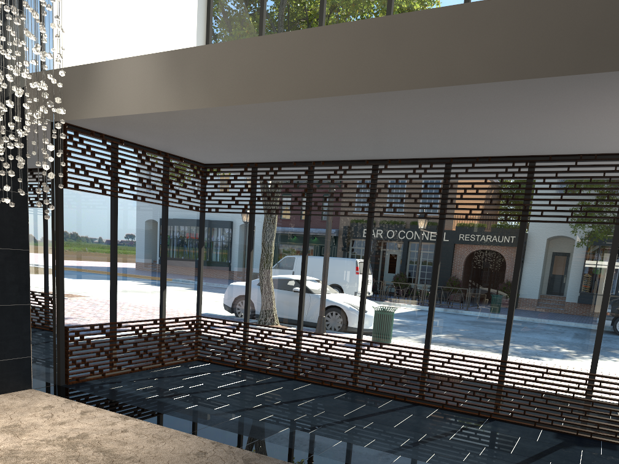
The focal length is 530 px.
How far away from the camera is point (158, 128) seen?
583cm

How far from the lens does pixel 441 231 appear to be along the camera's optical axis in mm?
6119

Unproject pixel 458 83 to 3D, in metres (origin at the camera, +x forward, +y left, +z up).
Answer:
(3.84, -0.99, 0.95)

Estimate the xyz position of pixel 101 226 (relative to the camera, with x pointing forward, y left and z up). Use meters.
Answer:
(6.35, 2.42, 0.05)

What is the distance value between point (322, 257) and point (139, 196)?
236 cm

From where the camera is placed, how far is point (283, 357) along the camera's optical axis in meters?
6.93

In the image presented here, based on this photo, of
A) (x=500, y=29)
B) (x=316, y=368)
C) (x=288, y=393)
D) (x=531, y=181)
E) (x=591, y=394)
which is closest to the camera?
(x=500, y=29)

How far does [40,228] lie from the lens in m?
5.67

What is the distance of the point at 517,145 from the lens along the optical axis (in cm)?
535

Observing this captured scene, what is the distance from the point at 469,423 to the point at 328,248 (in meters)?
2.74

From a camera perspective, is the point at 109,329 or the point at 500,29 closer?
the point at 500,29

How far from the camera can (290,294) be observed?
23.1ft

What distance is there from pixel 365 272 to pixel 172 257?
2687mm

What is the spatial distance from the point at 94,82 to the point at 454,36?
3.49m

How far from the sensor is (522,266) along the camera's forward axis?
5683 millimetres

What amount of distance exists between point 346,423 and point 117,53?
16.0 feet

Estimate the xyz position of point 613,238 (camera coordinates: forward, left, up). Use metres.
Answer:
(5.29, -2.96, -0.07)

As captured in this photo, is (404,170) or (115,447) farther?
(404,170)

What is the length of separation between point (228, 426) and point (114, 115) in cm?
316

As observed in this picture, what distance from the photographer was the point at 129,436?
4208 millimetres

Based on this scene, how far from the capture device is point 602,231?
17.6 ft

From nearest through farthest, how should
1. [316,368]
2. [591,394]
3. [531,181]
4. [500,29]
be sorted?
[500,29] < [591,394] < [531,181] < [316,368]

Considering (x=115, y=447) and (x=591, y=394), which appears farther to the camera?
(x=591, y=394)
